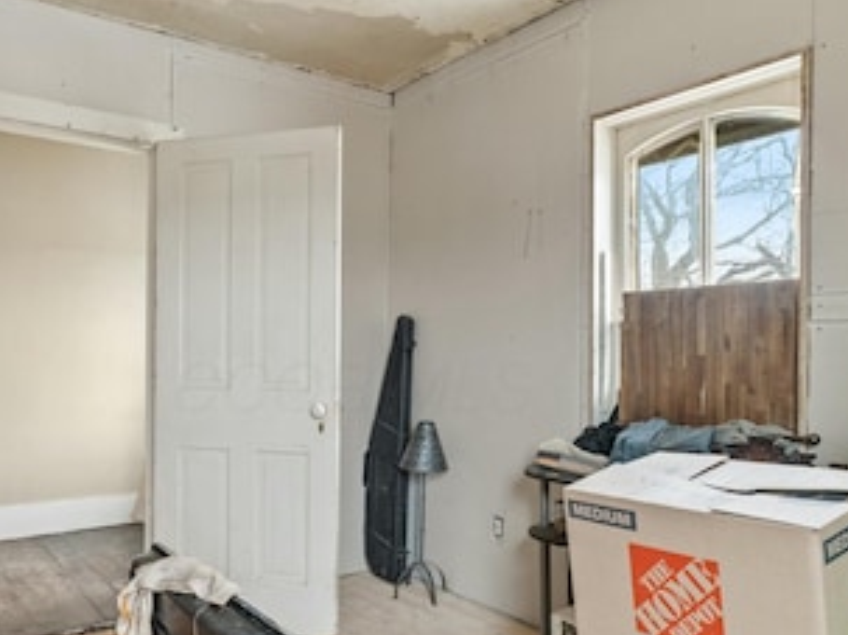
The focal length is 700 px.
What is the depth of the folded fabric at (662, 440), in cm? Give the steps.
Edges: (613, 442), (715, 431)
True span ≈ 35.0 cm
Span in the image = sqrt((715 - 613)^2 + (442 - 431)^2) = 103 px
Depth = focal length * true span / span in the image = 700 * 35.0 / 103 = 237.9 cm
